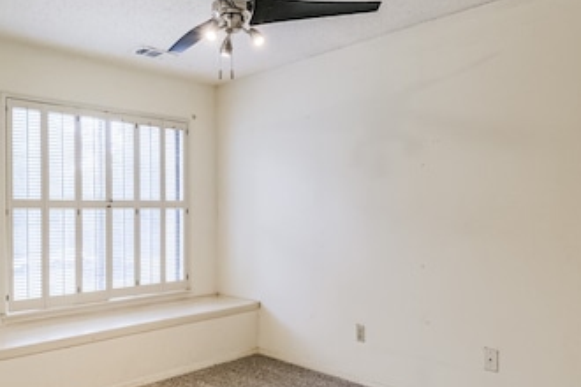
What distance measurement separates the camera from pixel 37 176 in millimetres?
3677

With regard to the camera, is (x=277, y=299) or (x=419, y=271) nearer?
(x=419, y=271)

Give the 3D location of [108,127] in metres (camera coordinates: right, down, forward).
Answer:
(-1.46, -0.52, 4.11)

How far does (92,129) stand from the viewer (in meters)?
4.01

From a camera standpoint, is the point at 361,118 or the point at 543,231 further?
the point at 361,118

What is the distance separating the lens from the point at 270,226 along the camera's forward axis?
171 inches

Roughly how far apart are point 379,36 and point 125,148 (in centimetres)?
217

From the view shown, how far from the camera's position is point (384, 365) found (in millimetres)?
3532

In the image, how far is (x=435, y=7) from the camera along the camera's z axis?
3147mm

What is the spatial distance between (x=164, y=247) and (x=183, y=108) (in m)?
1.25

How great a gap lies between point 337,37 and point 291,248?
1.63m

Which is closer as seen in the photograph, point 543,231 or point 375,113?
point 543,231

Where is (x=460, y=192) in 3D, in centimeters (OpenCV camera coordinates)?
(102, 0, 319)

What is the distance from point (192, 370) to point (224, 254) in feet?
3.96

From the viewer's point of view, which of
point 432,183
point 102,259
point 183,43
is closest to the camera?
point 183,43

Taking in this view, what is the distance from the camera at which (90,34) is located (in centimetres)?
345

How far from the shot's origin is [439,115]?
3.31m

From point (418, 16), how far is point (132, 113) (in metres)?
2.33

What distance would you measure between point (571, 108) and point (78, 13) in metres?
2.80

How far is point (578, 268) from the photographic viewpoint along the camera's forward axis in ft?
8.96

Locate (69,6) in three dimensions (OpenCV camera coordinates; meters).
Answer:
(-1.28, -1.08, 2.99)

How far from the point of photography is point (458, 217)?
10.5 feet

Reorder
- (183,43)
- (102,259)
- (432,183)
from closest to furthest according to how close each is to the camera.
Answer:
(183,43)
(432,183)
(102,259)
